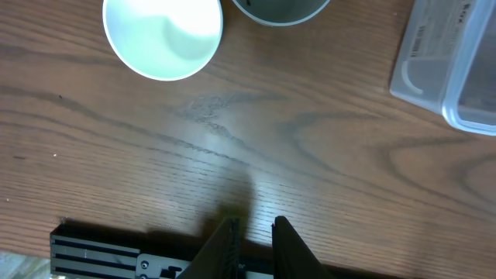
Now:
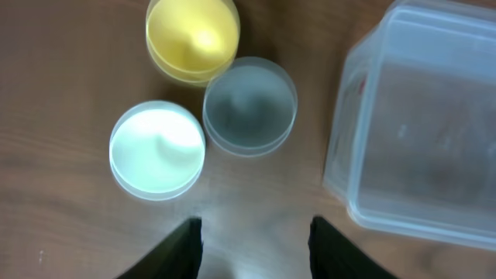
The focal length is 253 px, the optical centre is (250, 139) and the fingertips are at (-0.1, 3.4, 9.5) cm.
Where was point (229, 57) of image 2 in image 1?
out of view
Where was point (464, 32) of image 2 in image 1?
out of view
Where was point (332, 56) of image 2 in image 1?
out of view
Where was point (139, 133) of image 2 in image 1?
[141, 12]
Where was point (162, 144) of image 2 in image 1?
[170, 29]
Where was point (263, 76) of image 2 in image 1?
out of view
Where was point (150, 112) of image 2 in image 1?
out of view
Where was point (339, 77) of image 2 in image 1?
out of view
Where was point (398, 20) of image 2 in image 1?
out of view
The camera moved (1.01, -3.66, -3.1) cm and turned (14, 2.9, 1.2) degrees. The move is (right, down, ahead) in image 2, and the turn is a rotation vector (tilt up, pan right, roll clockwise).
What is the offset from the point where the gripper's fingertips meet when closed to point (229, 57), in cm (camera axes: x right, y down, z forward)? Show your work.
Match in image 1: out of view, so can't triangulate
Depth by eye ≈ 20.9 cm
Right of the camera = (x - centre x) · depth / focal length = (229 - 250) · 20.9 / 253 = -1.7 cm
Down from the camera = (y - centre y) · depth / focal length = (57 - 139) · 20.9 / 253 = -6.8 cm
From the fingertips = (right, down, depth) - fingertips = (-1.7, -6.8, 20.9) - (-0.1, 3.4, 9.5) = (-1.6, -10.2, 11.4) cm
Would the fingertips close on that exact spot? no
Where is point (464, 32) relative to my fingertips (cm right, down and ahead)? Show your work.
Match in image 1: out of view, so can't triangulate
Depth by eye ≈ 21.0 cm
Right of the camera ≈ 18.1 cm
Down from the camera ≈ -9.0 cm
From the fingertips = (right, down, depth) - fingertips = (18.1, -9.0, 21.0) - (-0.1, 3.4, 9.5) = (18.2, -12.4, 11.5) cm
Would the fingertips close on that exact spot? no
